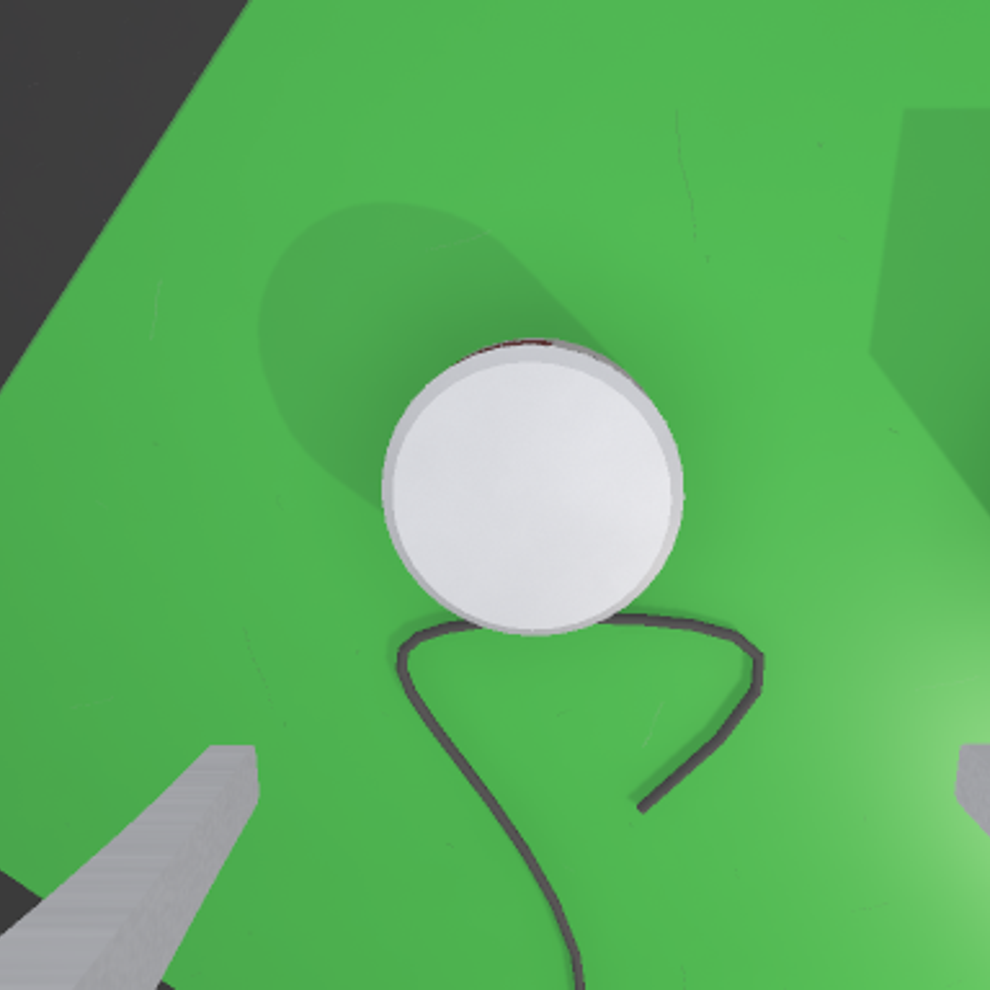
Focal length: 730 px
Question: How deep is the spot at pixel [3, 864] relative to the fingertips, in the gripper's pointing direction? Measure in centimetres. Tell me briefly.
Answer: Still 17.3 centimetres.

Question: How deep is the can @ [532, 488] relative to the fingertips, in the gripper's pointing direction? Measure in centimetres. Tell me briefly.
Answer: Still 11.2 centimetres.

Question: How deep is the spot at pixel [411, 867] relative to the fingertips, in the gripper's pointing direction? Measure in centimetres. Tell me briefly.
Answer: Still 16.2 centimetres.

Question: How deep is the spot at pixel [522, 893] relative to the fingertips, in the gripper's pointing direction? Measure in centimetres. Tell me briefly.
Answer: Still 16.0 centimetres.

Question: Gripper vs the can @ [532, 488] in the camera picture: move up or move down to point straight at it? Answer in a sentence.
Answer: Go up to aim at the can @ [532, 488].

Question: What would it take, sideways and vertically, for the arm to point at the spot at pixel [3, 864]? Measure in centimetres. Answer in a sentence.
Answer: Jog 22.1 centimetres left and 15.4 centimetres down.

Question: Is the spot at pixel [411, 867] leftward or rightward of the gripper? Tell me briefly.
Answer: Going by the photo, left.

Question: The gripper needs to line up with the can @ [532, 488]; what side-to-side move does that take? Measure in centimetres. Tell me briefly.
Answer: Looks like 0.8 centimetres left.

